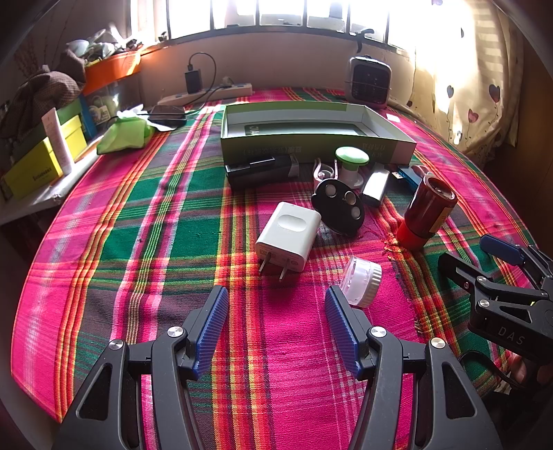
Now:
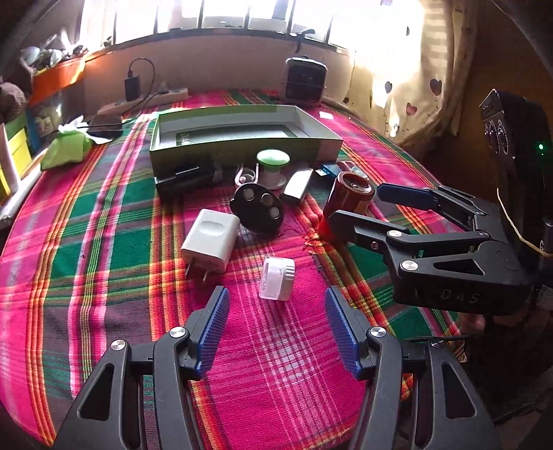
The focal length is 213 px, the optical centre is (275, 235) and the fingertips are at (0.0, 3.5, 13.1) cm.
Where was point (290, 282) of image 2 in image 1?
[376, 287]
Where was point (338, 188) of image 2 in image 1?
[422, 192]
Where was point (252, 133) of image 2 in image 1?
[323, 130]
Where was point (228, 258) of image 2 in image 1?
[307, 256]
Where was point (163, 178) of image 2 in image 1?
[235, 167]
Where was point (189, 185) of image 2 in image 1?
[264, 177]
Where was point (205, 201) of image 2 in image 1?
[280, 194]
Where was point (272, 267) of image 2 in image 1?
[359, 268]
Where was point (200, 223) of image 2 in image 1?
[279, 216]
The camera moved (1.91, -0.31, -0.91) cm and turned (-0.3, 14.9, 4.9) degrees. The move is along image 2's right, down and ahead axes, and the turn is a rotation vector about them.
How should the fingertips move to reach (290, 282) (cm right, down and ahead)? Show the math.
In image 1: (376, 287)
Lens distortion: too large to triangulate
Depth ≈ 12.3 cm
Right of the camera = (x − centre x) × depth / focal length = (290 − 275) × 12.3 / 213 = 0.9 cm
Down from the camera = (y − centre y) × depth / focal length = (282 − 235) × 12.3 / 213 = 2.7 cm
From the fingertips = (right, down, depth) − fingertips = (0.9, 2.7, 12.3) − (0.0, 3.5, 13.1) = (0.9, -0.8, -0.8) cm
Would the fingertips close on that exact spot? yes
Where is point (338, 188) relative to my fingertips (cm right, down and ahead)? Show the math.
In image 1: (422, 192)
Lens distortion: too large to triangulate
Depth ≈ 14.7 cm
Right of the camera ≈ 4.5 cm
Down from the camera ≈ -3.4 cm
From the fingertips = (right, down, depth) − fingertips = (4.5, -3.4, 14.7) − (0.0, 3.5, 13.1) = (4.5, -6.9, 1.6) cm
Would the fingertips close on that exact spot? no
